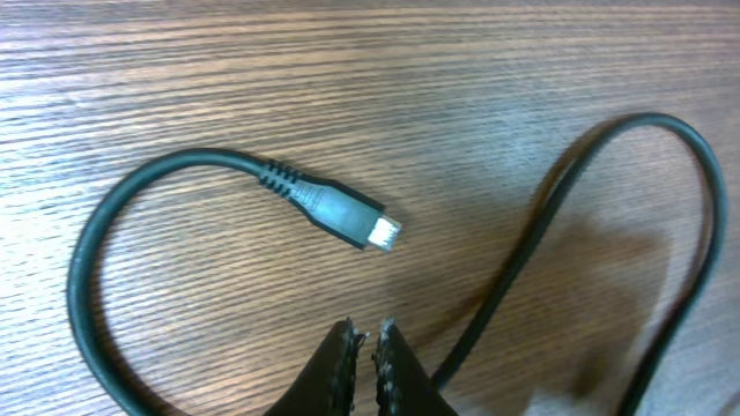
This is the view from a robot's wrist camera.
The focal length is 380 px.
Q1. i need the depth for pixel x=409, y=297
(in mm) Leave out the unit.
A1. 143

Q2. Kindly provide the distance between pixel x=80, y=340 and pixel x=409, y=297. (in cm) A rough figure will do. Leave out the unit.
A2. 11

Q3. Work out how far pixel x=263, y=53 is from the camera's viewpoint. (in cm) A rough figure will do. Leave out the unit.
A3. 12

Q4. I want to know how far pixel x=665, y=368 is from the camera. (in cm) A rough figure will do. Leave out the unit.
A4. 19

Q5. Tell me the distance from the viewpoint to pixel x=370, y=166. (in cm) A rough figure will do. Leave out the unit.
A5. 13

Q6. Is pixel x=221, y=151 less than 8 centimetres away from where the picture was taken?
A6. No

